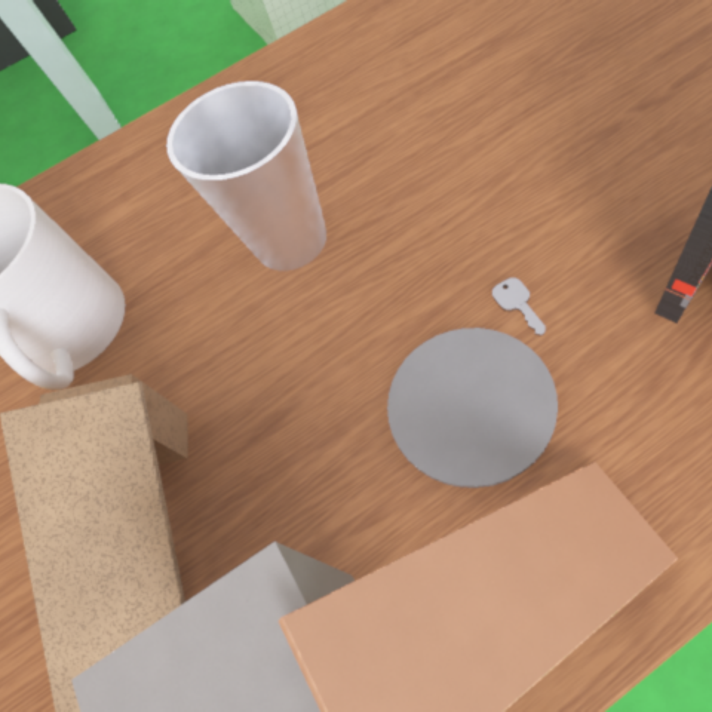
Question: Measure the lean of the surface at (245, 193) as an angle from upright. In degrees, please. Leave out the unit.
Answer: 7

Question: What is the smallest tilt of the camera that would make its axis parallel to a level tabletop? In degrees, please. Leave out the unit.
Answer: 60

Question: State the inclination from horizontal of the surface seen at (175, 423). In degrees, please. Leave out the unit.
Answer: 90

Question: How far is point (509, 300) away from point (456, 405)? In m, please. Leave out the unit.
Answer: 0.08

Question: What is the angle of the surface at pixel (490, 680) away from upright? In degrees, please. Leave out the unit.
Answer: 50

